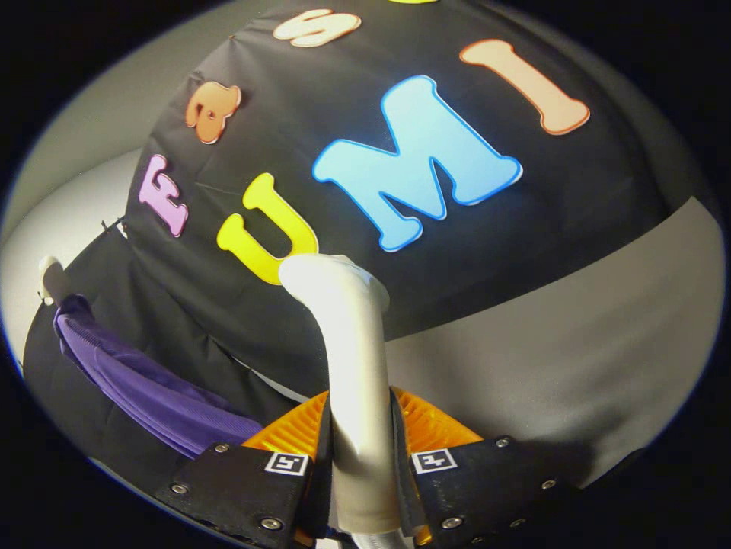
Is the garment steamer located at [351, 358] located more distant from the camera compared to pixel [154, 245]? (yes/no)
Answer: no
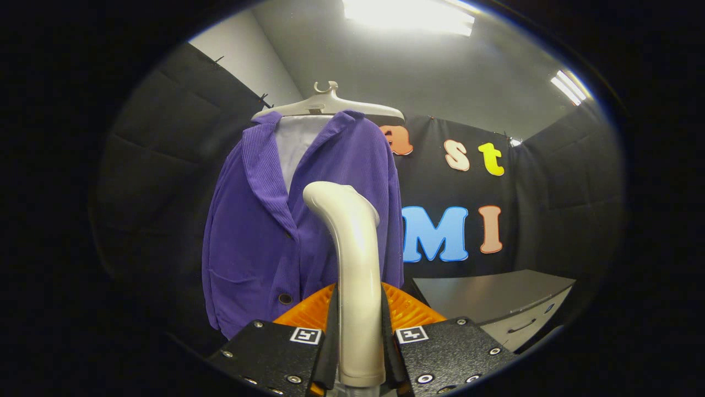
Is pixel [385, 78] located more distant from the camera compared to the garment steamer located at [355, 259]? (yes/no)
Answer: yes
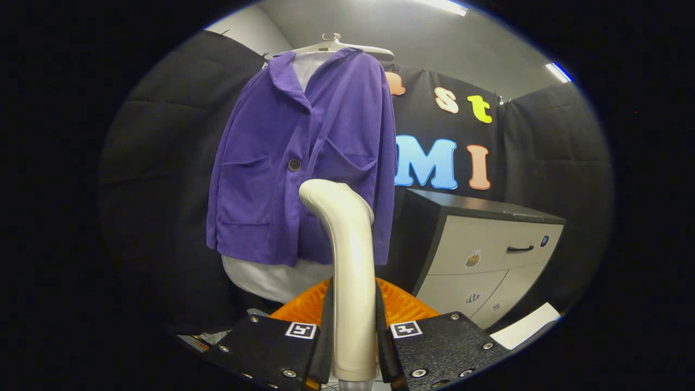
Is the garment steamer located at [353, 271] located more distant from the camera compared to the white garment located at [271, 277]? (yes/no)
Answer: no
